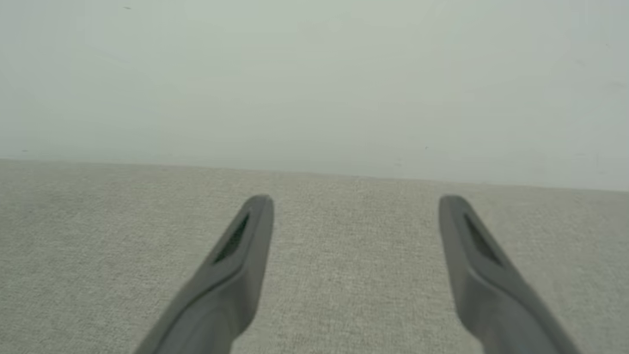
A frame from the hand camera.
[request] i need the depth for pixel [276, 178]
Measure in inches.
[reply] 18.3
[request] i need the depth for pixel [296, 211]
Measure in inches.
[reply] 15.3
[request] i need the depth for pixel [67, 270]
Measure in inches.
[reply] 13.0
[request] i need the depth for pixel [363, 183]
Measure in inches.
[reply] 17.5
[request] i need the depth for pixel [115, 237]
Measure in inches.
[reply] 14.4
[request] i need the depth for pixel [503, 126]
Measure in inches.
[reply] 21.7
